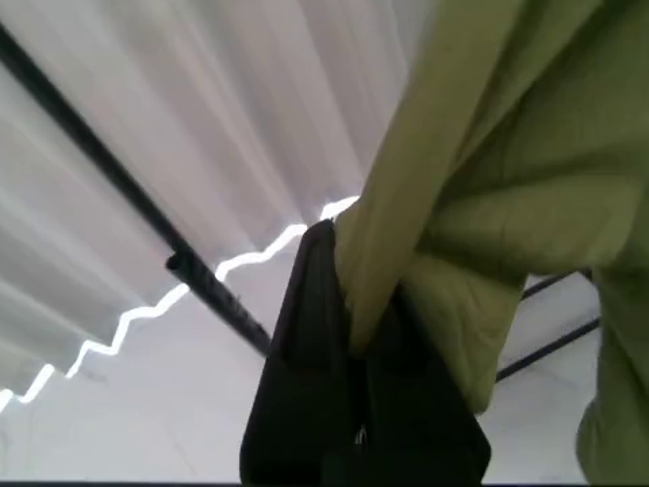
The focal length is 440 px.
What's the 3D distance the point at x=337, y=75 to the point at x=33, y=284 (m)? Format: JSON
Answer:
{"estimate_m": 1.023}
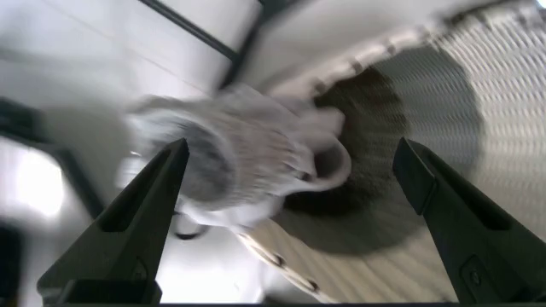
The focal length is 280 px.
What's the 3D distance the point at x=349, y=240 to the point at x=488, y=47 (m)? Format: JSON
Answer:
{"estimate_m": 0.341}
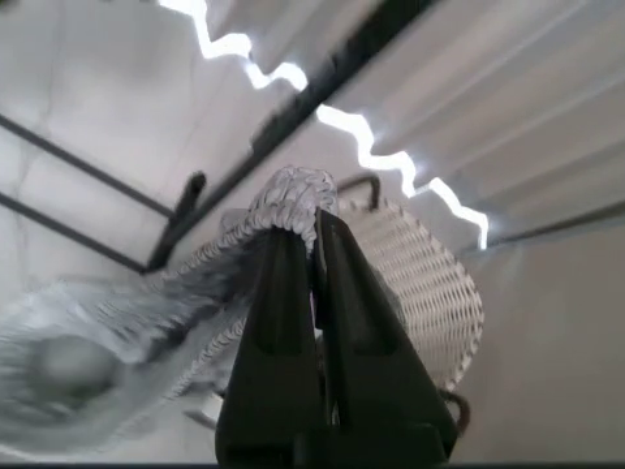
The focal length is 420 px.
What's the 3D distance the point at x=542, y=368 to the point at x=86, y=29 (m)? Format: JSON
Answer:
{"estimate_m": 1.372}
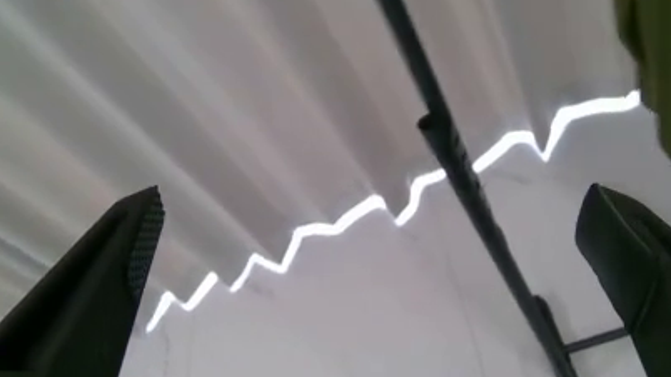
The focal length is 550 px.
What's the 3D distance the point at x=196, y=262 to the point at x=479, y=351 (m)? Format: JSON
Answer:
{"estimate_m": 0.838}
